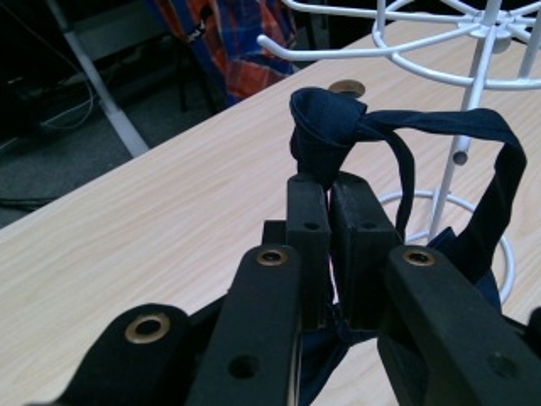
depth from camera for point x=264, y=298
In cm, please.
Its depth is about 6.4 cm.

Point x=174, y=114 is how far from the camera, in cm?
About 161.1 cm.

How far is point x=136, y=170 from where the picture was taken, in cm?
That's 44.5 cm.

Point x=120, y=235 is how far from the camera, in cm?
It's about 38.0 cm away.

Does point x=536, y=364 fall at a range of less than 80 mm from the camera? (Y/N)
Y.

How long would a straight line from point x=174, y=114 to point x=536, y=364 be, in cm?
About 167.5 cm, straight-line.

